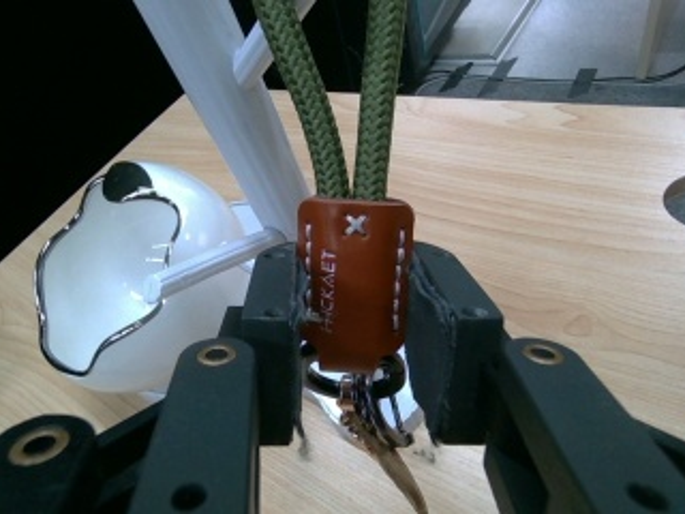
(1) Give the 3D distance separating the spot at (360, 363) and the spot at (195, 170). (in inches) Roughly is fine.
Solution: 16 in.
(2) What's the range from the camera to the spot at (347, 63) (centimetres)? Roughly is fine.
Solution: 136 cm.
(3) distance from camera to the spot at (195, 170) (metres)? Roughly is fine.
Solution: 0.46 m.
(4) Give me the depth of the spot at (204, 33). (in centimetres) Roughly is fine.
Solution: 10 cm.
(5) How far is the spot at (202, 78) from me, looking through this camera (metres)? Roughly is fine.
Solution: 0.11 m.
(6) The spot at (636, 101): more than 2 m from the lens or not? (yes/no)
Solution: No.
